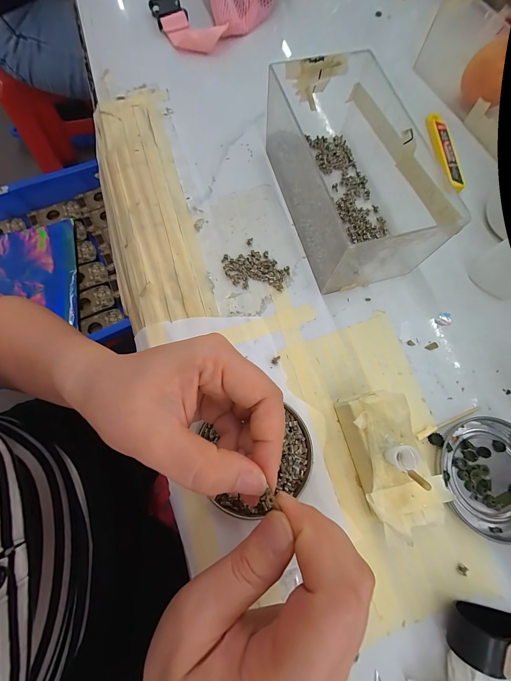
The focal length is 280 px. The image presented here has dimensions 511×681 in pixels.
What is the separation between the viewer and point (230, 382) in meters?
0.138

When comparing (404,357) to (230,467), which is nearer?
(230,467)

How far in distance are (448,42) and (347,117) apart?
0.210m

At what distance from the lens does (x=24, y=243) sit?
54.8cm

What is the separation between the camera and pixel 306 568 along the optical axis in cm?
10.2

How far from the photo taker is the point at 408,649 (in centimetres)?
17.2

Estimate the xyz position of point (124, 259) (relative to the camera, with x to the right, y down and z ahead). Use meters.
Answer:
(-0.114, -0.071, 0.245)

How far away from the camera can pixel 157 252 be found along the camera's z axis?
0.789 ft

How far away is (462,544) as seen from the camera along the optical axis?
19.1 centimetres

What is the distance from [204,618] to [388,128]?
33.5 centimetres

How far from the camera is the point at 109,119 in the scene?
11.61 inches

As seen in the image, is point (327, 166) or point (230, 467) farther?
point (327, 166)

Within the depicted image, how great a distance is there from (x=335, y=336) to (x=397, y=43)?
632mm

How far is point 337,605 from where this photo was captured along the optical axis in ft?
0.304

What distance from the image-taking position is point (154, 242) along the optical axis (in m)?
0.244

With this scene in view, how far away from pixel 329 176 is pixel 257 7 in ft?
0.862

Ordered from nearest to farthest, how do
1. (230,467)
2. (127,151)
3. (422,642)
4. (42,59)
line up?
1. (230,467)
2. (422,642)
3. (127,151)
4. (42,59)

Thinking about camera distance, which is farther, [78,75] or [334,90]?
[78,75]

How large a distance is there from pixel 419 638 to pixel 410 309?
0.737ft

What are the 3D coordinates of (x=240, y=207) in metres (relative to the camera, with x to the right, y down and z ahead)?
(-0.014, -0.127, 0.268)

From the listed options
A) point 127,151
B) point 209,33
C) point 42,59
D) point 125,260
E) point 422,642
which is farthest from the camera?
point 42,59

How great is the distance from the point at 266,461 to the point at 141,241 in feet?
0.690

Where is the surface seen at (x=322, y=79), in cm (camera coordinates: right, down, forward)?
(5.8, -22.5, 24.2)
